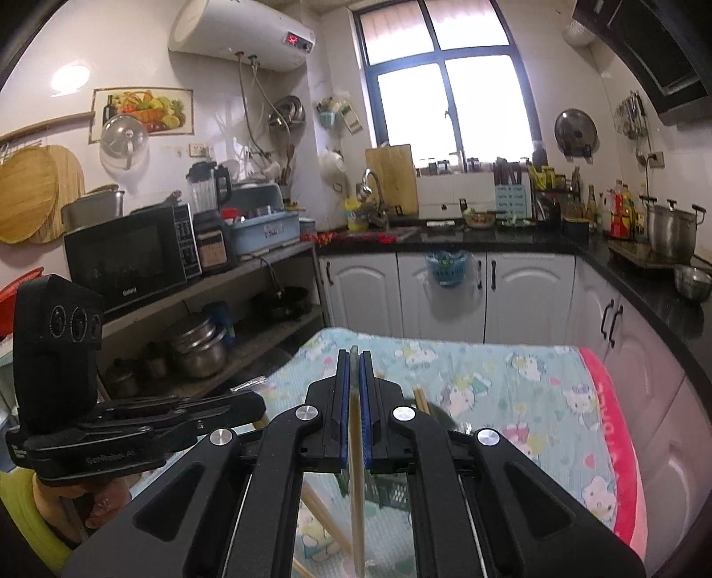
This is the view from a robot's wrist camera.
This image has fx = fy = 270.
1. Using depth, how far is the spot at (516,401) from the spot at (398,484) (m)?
Just about 0.309 meters.
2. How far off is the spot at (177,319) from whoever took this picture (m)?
1.078 meters.
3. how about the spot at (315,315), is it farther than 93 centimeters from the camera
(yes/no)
Yes
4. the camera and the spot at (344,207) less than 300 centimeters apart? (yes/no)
Yes
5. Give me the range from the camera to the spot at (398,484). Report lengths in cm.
Maybe 25.4 centimeters.
